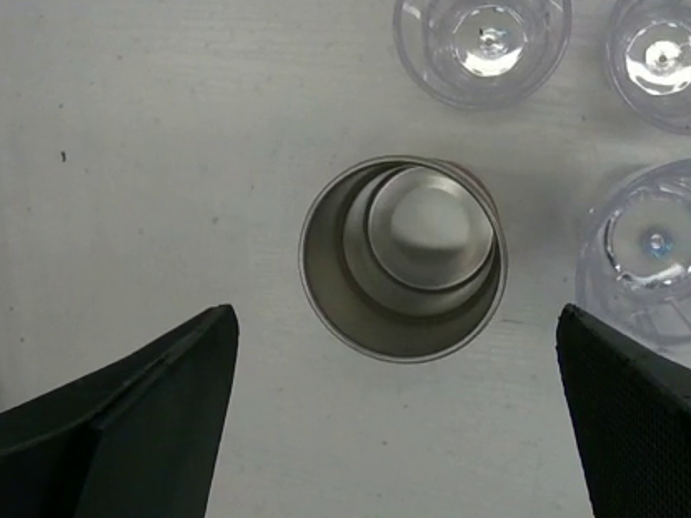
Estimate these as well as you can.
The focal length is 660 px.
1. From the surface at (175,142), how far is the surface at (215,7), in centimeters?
7.1 centimeters
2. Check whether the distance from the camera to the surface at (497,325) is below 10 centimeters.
nope
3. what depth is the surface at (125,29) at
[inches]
13.3 inches
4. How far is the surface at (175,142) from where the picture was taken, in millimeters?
344 millimeters
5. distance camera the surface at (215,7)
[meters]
0.324 meters
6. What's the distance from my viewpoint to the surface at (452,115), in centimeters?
30.4 centimeters
